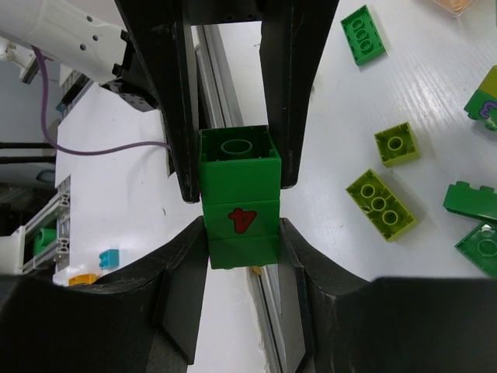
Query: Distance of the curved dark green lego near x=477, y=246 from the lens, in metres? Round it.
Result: 0.24 metres
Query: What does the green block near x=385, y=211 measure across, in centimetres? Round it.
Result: 3 centimetres
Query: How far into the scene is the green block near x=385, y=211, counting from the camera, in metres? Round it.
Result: 0.28 metres
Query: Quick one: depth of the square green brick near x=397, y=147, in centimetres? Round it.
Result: 29 centimetres
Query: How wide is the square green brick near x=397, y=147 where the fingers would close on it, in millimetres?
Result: 32 millimetres
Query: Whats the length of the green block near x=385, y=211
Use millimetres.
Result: 65 millimetres
